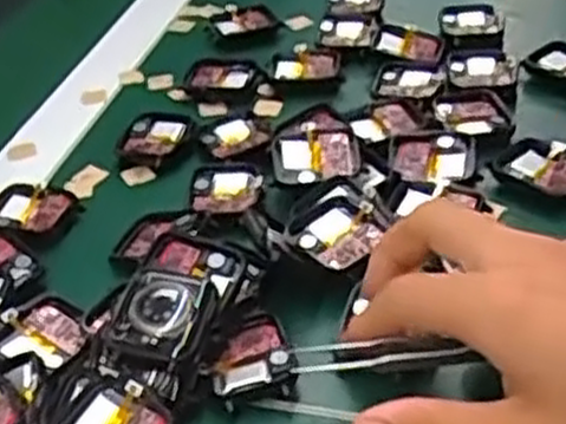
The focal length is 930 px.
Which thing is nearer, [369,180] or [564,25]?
[369,180]

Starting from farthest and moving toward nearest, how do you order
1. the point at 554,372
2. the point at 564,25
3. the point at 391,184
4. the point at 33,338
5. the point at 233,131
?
the point at 564,25, the point at 233,131, the point at 391,184, the point at 33,338, the point at 554,372

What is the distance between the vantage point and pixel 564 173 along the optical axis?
46.1cm

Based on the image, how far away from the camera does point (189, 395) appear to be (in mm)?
355

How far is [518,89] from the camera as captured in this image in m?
0.548

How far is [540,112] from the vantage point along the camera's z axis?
53.8 centimetres

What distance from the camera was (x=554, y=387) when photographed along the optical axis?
11.42 inches

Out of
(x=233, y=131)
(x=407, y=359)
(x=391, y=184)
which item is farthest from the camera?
(x=233, y=131)

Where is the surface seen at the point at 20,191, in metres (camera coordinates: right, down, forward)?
(-0.135, -0.010, 0.475)

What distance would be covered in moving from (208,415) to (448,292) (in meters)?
0.105

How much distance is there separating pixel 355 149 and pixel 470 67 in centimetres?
12.4

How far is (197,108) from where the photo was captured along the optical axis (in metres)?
0.544

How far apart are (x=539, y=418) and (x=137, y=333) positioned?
0.147m

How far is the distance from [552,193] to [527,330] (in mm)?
167

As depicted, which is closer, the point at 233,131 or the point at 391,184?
the point at 391,184

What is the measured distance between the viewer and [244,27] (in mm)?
617

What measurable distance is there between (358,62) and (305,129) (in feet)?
0.343

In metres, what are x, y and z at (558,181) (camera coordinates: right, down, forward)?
(0.134, -0.015, 0.458)

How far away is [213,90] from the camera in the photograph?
0.551 metres

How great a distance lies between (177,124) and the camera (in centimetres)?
51.9

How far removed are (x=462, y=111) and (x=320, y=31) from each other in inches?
5.20

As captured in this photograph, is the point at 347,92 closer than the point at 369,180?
No

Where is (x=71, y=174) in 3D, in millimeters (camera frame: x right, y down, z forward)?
(-116, -21, 504)
